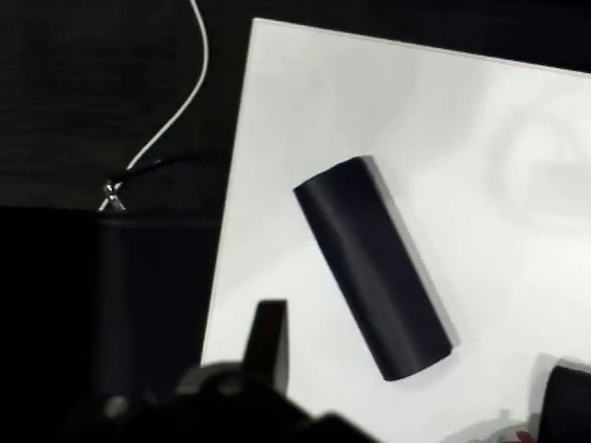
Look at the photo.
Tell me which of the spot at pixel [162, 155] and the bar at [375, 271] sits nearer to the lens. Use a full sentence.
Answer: When the spot at pixel [162, 155] and the bar at [375, 271] are compared by distance to the camera, the closer is the bar at [375, 271].
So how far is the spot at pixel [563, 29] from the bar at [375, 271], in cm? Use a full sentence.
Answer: Between the spot at pixel [563, 29] and the bar at [375, 271], the distance is 83 cm.
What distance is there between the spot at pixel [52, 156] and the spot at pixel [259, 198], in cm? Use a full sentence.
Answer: The spot at pixel [52, 156] and the spot at pixel [259, 198] sit about 99 cm from each other.
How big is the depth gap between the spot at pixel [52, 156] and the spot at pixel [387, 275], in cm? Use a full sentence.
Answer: The depth of the spot at pixel [52, 156] exceeds that of the spot at pixel [387, 275] by 90 cm.
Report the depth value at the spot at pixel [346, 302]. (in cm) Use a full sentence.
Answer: The distance between the lens and the spot at pixel [346, 302] is 49 cm.
